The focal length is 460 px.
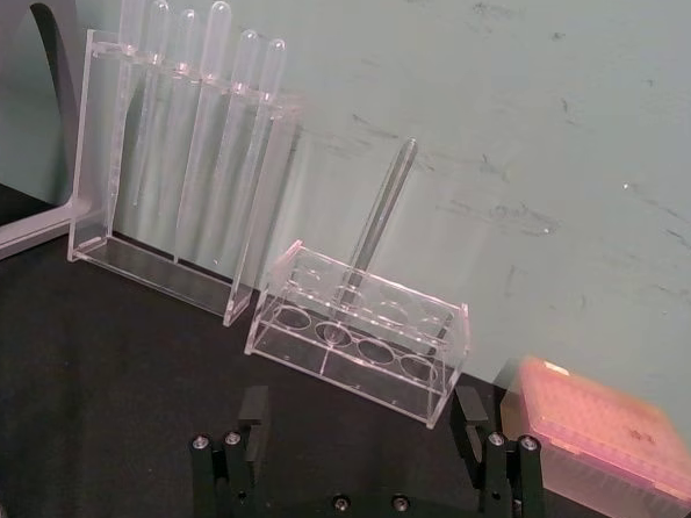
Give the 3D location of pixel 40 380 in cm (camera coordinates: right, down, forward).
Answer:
(-18.5, 7.4, 27.3)

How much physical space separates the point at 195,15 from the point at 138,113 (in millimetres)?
115

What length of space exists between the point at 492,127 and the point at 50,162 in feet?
1.384

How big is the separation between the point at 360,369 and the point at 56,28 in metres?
0.349

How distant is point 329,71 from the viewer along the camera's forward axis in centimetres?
36.1

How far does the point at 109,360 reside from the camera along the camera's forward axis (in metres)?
0.304

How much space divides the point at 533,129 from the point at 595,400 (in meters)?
0.212

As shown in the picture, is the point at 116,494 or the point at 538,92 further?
the point at 538,92

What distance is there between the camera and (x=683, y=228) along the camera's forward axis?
1.127ft

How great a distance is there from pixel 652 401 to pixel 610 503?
0.397ft

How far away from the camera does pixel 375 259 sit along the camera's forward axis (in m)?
0.409

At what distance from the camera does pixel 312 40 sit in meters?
0.355

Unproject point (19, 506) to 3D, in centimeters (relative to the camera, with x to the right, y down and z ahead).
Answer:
(-15.1, 11.5, 20.9)

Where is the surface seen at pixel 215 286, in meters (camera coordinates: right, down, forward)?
(-0.118, 0.025, 0.413)

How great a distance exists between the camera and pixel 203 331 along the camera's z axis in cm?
35.9

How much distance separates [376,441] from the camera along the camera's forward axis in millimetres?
318

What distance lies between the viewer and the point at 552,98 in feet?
1.091

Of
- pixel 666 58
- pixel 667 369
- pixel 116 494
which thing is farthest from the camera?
pixel 667 369

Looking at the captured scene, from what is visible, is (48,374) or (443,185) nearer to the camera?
(48,374)

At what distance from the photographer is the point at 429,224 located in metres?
0.387

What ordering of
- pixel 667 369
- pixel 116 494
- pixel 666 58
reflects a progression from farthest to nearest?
pixel 667 369 → pixel 666 58 → pixel 116 494

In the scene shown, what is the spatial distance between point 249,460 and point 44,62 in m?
0.445
